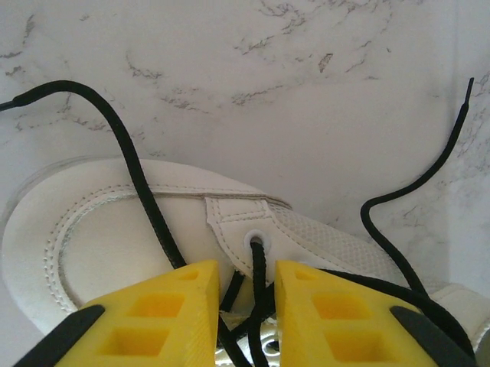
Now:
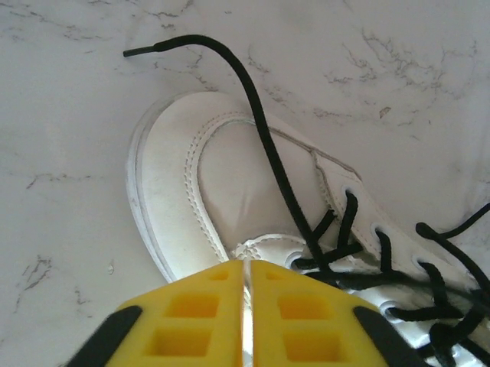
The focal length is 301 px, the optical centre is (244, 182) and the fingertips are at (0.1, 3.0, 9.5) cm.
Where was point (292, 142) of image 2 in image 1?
[176, 198]
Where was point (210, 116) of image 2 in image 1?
[65, 208]
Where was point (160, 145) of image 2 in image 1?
[13, 270]
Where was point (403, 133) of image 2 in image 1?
[354, 79]
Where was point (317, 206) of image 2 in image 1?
[222, 269]
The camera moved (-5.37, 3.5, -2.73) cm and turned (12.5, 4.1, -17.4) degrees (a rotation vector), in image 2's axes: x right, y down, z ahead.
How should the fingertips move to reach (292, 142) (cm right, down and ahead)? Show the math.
In image 1: (176, 198)
Lens distortion: small
Without the rotation = (176, 198) rotated by (-12.5, -4.1, 17.4) degrees = (139, 240)
Disparity in x = 139 - 292 = -153 px
Pixels from centre = 139 - 244 = -105 px
Depth = (focal length · move right - pixels from centre · move ahead) / disparity = (301 · (-5.37) - (-105) · (-2.73)) / (-153) = (-1616.37 - 286.65) / (-153) = -1903.02 / (-153) = 12.4 cm
Right of the camera = (x - centre x) · depth / focal length = (292 - 244) · 12.4 / 301 = 2.0 cm
Down from the camera = (y - centre y) · depth / focal length = (142 - 182) · 12.4 / 301 = -1.6 cm
From the fingertips = (right, down, depth) - fingertips = (2.0, -1.6, 12.4) - (0.1, 3.0, 9.5) = (1.9, -4.6, 2.9) cm
Between the fingers? no
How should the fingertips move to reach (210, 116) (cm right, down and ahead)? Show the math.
In image 1: (65, 208)
Lens distortion: small
Without the rotation = (65, 208) rotated by (-12.5, -4.1, 17.4) degrees = (20, 215)
Disparity in x = 20 - 210 = -190 px
Pixels from centre = 20 - 244 = -224 px
Depth = (focal length · move right - pixels from centre · move ahead) / disparity = (301 · (-5.37) - (-224) · (-2.73)) / (-190) = (-1616.37 - 611.52) / (-190) = -2227.89 / (-190) = 11.7 cm
Right of the camera = (x - centre x) · depth / focal length = (210 - 244) · 11.7 / 301 = -1.3 cm
Down from the camera = (y - centre y) · depth / focal length = (116 - 182) · 11.7 / 301 = -2.6 cm
From the fingertips = (right, down, depth) - fingertips = (-1.3, -2.6, 11.7) - (0.1, 3.0, 9.5) = (-1.4, -5.6, 2.2) cm
Between the fingers? no
